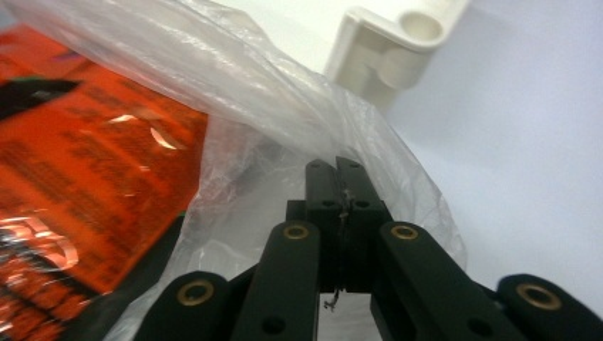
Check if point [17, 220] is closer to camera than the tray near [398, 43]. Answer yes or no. Yes.
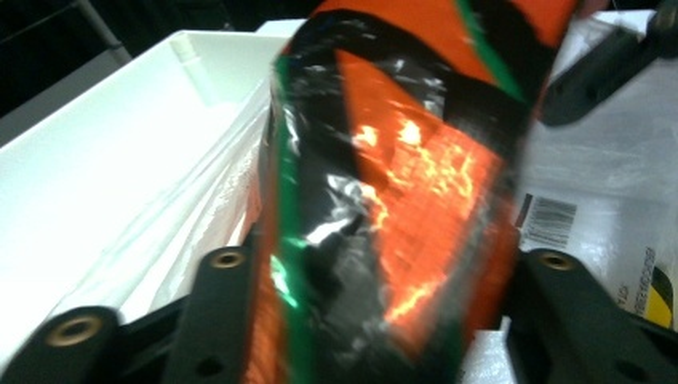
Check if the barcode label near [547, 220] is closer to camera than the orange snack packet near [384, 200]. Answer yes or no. No.
